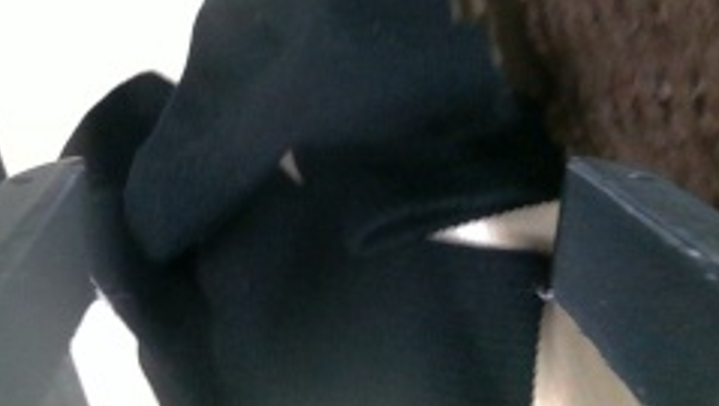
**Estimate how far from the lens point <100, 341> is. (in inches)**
8.6 in

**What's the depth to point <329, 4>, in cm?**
18.3 cm

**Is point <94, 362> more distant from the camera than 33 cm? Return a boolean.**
False

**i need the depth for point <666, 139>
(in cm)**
14.1 cm

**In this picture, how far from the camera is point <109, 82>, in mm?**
208 mm

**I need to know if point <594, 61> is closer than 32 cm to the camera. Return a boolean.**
True

